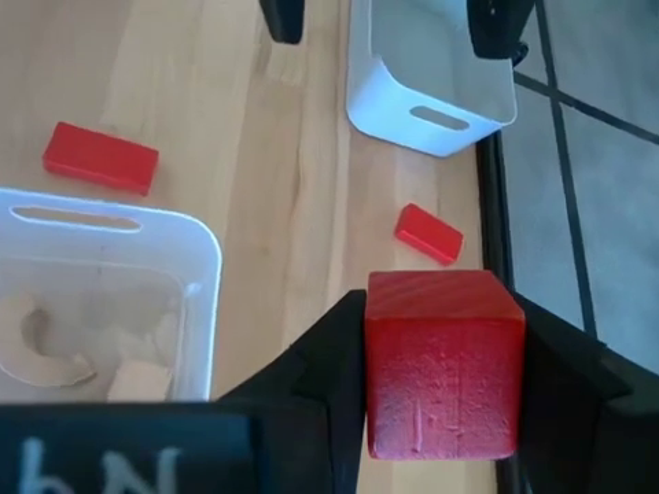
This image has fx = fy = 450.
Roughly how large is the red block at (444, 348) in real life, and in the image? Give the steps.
True size ≈ 4.1 cm
Edges: (444, 271), (444, 459)
Size in the image = 459 - 271 = 188 px
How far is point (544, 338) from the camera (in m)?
0.080
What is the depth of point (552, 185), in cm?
183.7
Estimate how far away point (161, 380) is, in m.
0.265
